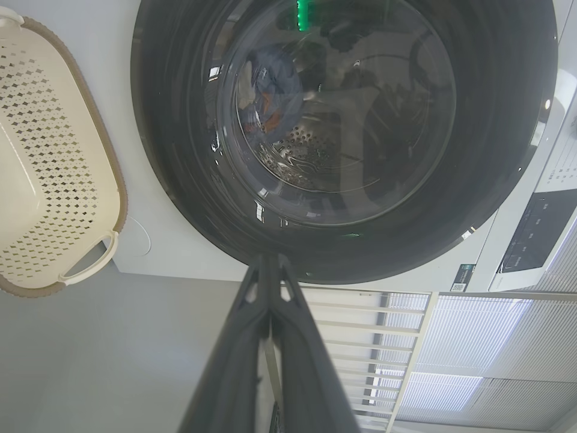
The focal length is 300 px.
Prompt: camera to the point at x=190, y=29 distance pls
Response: 0.29 metres

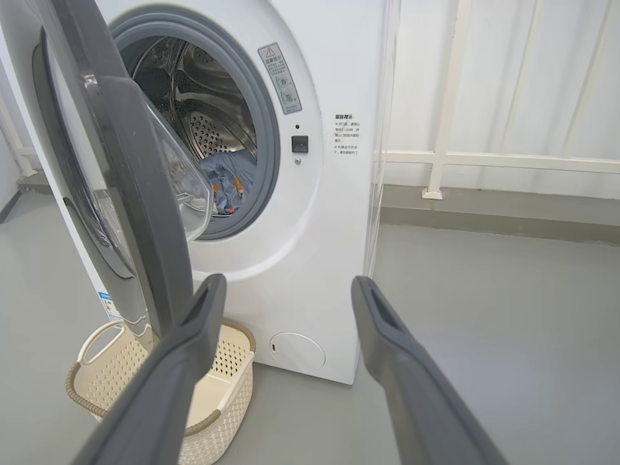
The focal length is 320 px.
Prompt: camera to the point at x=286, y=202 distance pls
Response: 0.43 metres

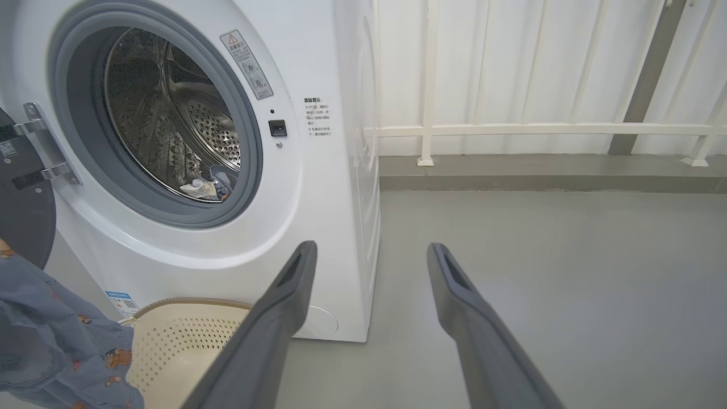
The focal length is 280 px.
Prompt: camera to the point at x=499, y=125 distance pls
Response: 1.00 metres

